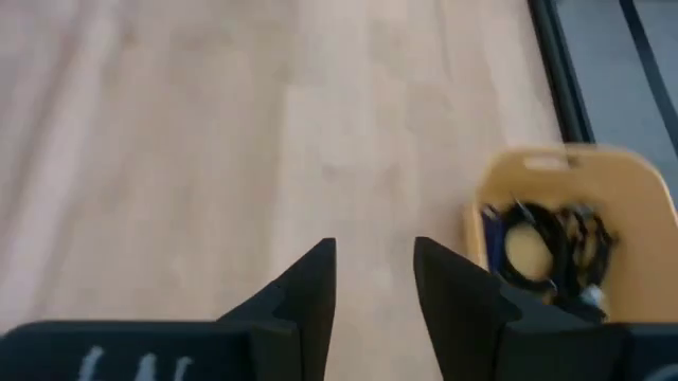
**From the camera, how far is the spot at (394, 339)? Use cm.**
About 28.4 cm.

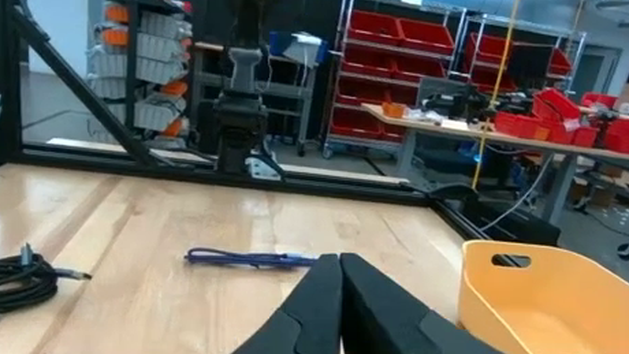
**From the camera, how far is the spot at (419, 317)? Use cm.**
About 7.0 cm.

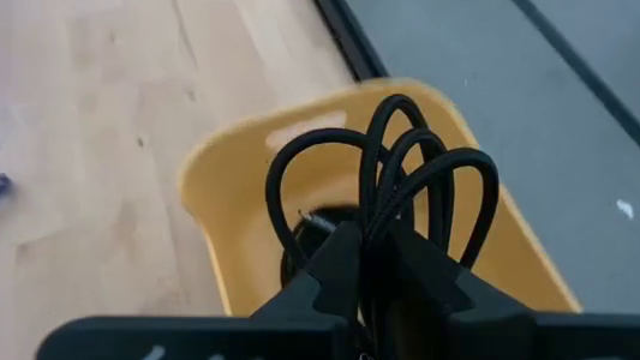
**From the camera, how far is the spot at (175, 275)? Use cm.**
About 23.7 cm.

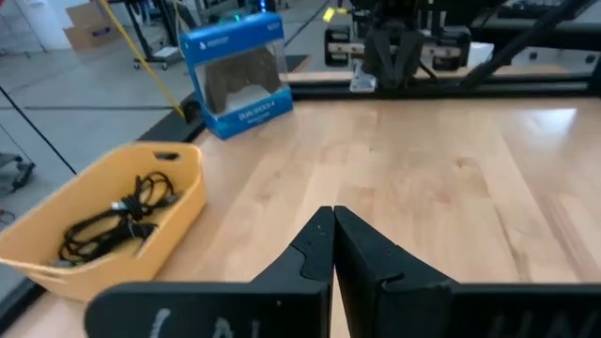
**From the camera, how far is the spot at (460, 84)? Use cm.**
About 58.6 cm.

